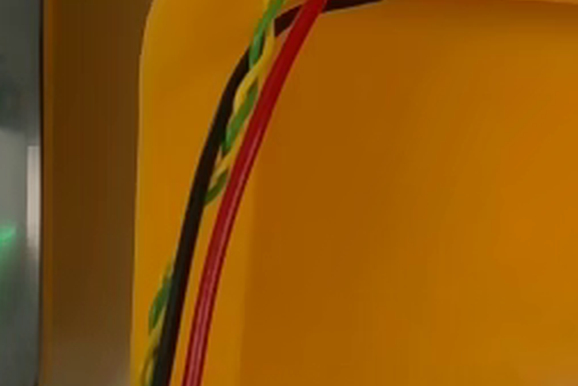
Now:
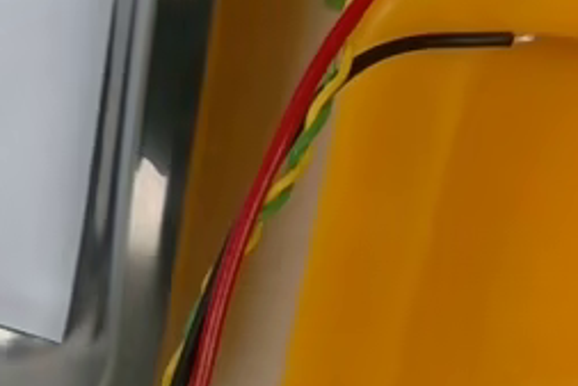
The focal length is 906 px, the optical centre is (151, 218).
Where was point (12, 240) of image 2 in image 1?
out of view
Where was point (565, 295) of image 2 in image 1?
[453, 255]
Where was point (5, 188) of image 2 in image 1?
out of view
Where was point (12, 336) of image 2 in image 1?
out of view
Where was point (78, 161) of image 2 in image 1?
out of view
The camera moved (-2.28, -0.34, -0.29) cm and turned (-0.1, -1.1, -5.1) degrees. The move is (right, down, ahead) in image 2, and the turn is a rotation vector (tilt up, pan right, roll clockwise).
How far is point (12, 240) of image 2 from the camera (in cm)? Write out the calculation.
Same point in image 1: out of view, so can't triangulate
Depth ≈ 21.2 cm
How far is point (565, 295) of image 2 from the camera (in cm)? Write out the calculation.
Same point in image 1: (453, 255)
Lens distortion: small
With the camera's turn undone = (453, 255) rotated by (0.1, 1.1, 5.1) degrees = (468, 281)
Shift in x = 468 − 565 = -97 px
Pixels from centre = 468 − 151 = 317 px
Depth = (focal length × move right − pixels from centre × move ahead) ÷ shift = (906 × (-2.28) − 317 × (-0.29)) ÷ (-97) = (-2065.68 − (-91.93)) ÷ (-97) = -1973.75 ÷ (-97) = 20.3 cm
